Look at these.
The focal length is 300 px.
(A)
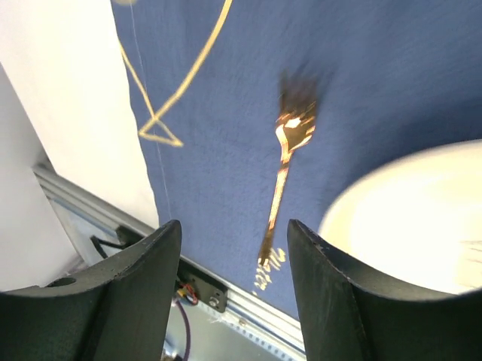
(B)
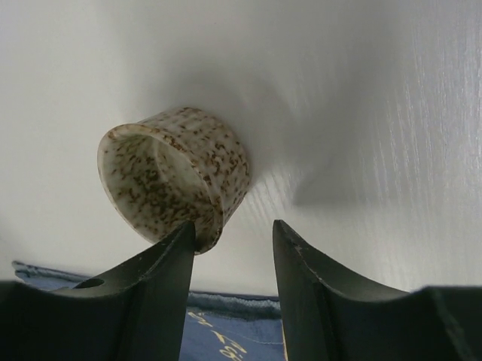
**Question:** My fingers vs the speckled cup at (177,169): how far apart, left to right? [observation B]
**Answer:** 31 mm to the left

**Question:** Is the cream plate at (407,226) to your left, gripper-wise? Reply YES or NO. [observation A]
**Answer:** NO

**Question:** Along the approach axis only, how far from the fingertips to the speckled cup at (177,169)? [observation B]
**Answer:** Approx. 29 mm

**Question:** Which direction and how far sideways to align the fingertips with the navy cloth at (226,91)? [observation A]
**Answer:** 6 mm to the left

